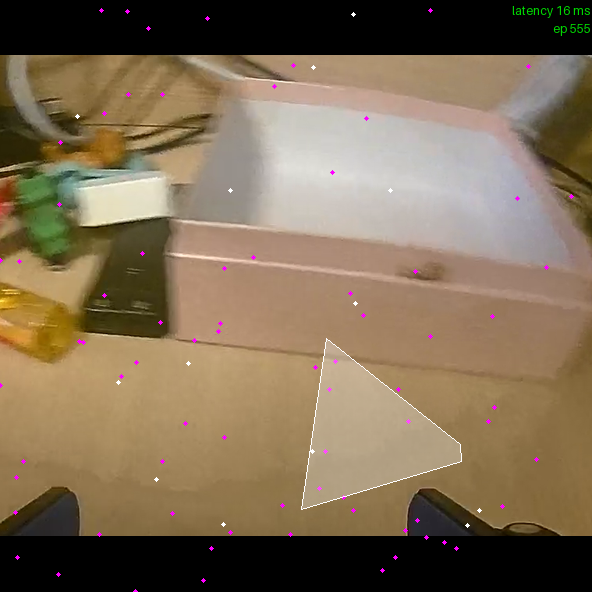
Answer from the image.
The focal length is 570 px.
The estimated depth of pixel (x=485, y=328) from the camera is 26 centimeters.
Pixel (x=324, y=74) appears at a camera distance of 44 centimeters.
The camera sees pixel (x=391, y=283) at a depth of 25 centimeters.
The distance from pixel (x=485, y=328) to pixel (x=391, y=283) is 5 centimeters.
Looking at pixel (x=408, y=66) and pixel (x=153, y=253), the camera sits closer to pixel (x=153, y=253).
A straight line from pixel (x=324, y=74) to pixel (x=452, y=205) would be 14 centimeters long.
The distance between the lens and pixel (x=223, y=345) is 28 centimeters.
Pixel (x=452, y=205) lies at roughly 41 centimeters from the camera.
